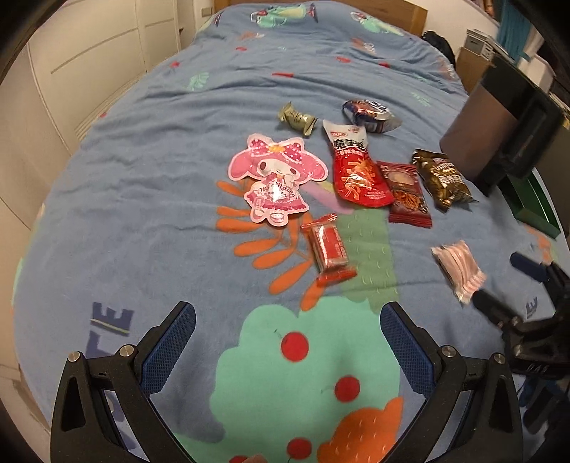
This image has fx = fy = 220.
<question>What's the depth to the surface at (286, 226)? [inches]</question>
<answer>Maybe 7.8in.</answer>
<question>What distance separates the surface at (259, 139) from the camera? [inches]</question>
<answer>Maybe 9.3in.</answer>
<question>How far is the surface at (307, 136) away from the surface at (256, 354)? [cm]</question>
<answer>About 24.9cm apart.</answer>
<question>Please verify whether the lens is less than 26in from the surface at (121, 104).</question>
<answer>yes</answer>
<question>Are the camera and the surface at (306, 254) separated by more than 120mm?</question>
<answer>yes</answer>
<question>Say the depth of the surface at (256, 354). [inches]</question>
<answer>I'd estimate 5.7in.</answer>
